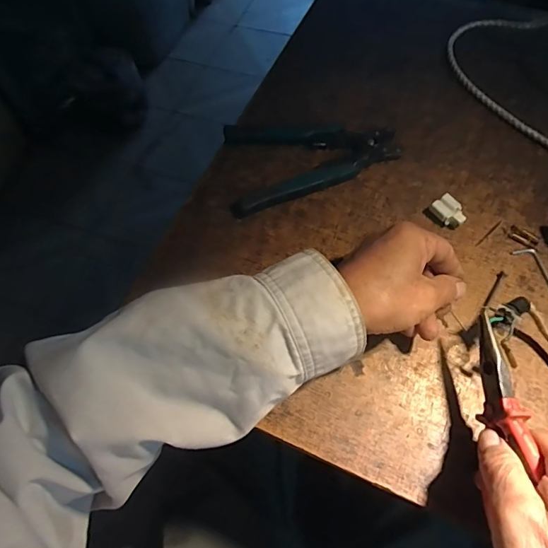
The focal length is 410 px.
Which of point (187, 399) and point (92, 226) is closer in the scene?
point (187, 399)

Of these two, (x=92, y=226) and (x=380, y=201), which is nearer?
(x=380, y=201)

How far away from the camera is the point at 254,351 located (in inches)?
10.15

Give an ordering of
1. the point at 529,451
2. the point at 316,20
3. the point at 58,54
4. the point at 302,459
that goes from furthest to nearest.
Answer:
the point at 58,54 > the point at 302,459 > the point at 316,20 > the point at 529,451

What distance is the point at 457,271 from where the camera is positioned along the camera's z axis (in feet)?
1.090

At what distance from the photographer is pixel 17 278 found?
1.164 m

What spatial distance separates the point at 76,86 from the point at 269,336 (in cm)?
134.3

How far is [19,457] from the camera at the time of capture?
240 mm

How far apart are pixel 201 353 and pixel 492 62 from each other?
19.44 inches

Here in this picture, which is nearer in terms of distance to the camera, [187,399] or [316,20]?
[187,399]

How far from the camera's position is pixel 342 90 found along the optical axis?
1.533 feet

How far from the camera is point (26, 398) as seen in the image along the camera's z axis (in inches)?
9.92

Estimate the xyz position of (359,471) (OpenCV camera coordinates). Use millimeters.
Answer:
(63, 145, 304)

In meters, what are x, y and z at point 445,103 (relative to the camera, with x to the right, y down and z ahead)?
(0.193, -0.193, 0.458)

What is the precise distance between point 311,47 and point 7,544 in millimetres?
531

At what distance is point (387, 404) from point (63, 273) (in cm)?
117.3

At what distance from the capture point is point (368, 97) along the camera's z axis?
46.5cm

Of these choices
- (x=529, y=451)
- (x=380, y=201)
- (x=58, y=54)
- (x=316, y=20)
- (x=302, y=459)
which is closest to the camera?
(x=529, y=451)

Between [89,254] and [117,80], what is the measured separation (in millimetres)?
573

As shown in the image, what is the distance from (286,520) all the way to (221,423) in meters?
0.365

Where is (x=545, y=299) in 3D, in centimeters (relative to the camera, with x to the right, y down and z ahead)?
(23.7, 2.2, 35.9)

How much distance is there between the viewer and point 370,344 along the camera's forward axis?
1.124 ft

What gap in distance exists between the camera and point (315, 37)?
0.500 metres
